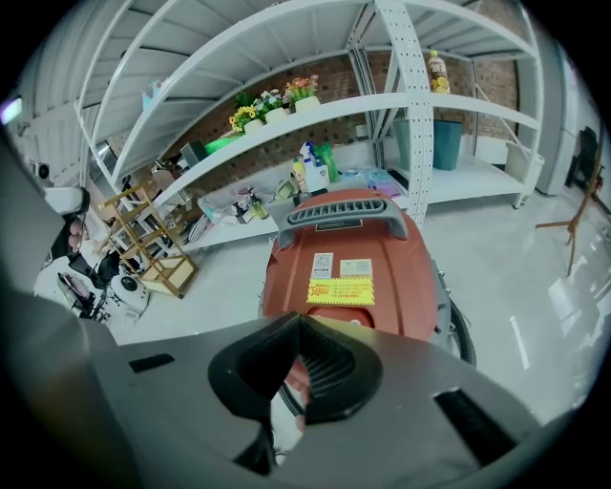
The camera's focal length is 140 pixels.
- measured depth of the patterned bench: Can't see any patterned bench.
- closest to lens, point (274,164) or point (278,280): Point (278,280).
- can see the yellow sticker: True.
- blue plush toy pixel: Not in view.
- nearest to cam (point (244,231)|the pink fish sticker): Can't see any pink fish sticker.
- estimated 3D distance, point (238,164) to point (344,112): 1094 mm.
